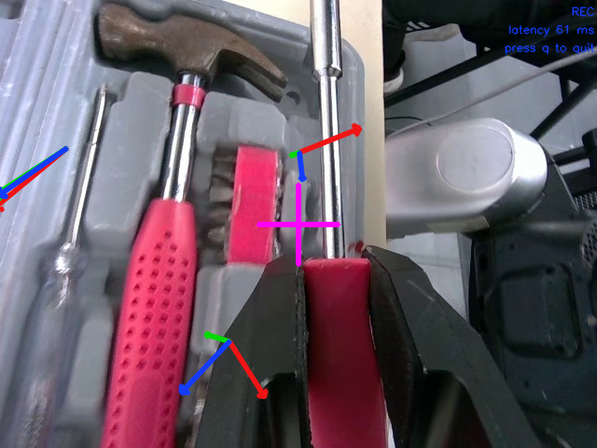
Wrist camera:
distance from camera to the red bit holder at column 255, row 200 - 12.9 centimeters
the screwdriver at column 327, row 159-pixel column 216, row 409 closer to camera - Pixel column 216, row 409
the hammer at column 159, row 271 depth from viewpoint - 11.3 centimeters
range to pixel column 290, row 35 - 15.6 centimeters
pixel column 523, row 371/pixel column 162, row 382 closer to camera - Pixel column 162, row 382
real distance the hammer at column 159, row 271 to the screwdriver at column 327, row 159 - 6.3 centimeters
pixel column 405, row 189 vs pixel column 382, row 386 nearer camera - Pixel column 382, row 386
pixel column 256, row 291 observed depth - 7.6 centimeters
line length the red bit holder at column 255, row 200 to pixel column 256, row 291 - 5.8 centimeters
